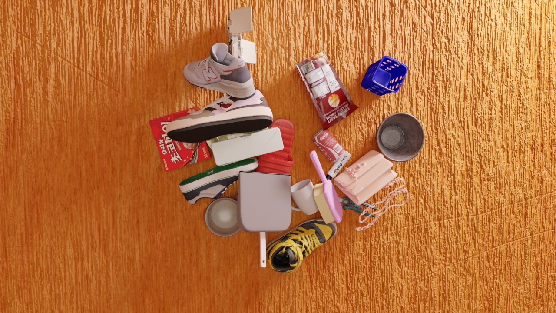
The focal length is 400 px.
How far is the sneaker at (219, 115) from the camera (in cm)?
109.9
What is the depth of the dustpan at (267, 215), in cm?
110.4
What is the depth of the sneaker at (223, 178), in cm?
115.3
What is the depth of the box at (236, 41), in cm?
108.4
